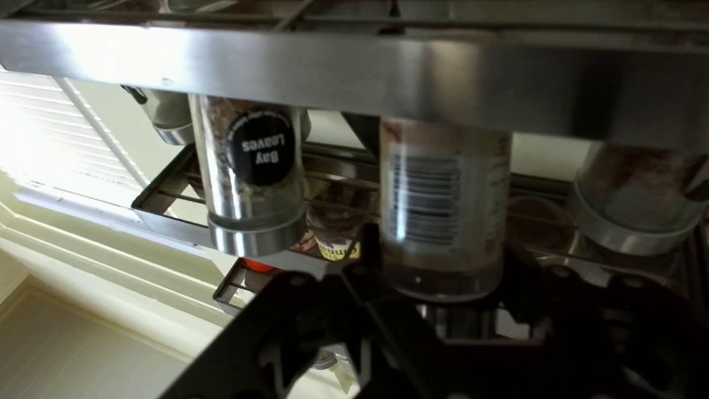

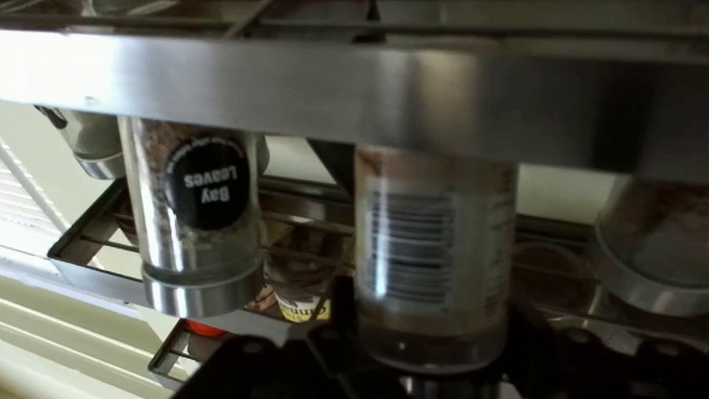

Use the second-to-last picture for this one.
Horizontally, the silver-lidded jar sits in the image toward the right.
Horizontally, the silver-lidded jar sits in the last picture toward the right.
